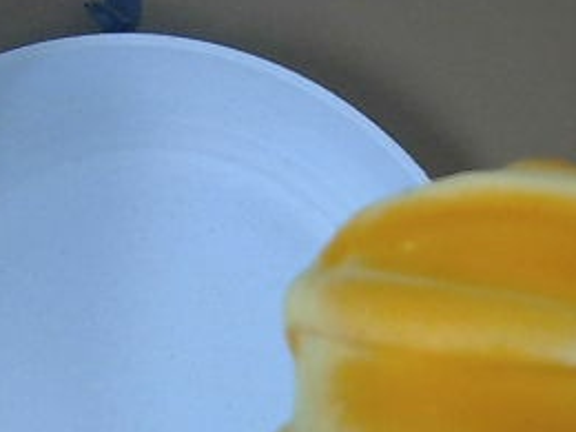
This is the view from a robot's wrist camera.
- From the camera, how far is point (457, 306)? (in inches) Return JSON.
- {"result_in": 5.1}
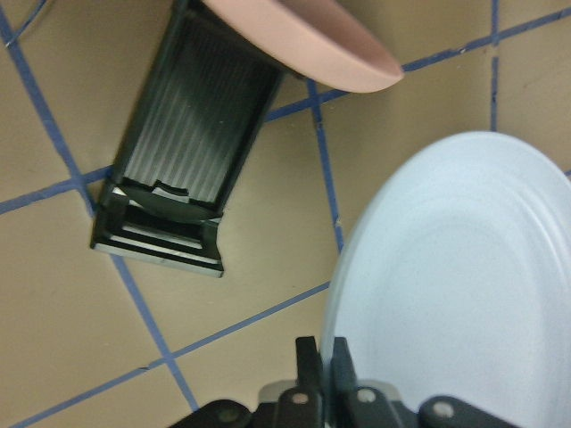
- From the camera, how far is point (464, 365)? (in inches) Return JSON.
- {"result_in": 8.8}
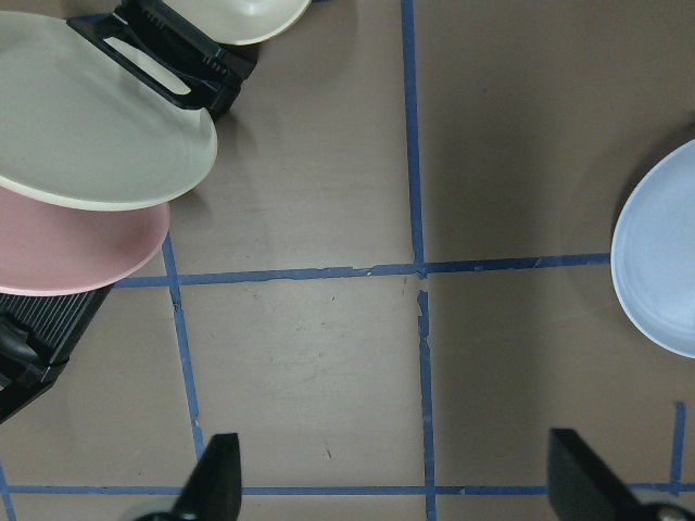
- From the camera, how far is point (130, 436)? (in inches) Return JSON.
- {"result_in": 21.4}
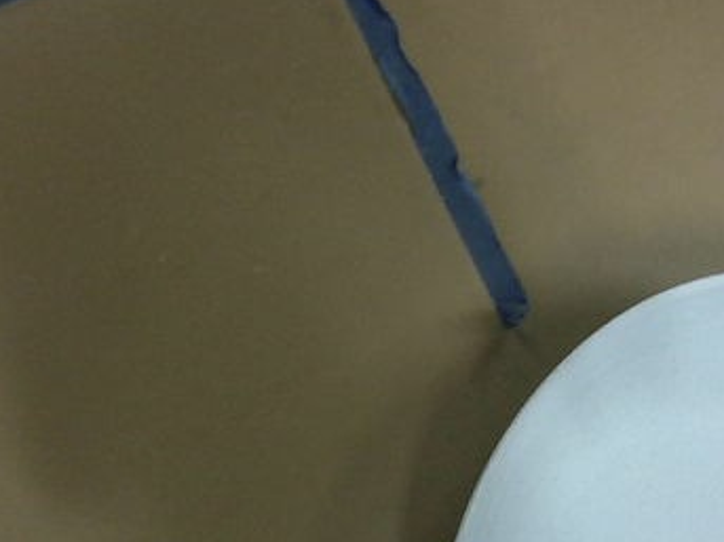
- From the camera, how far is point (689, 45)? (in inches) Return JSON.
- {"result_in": 11.5}
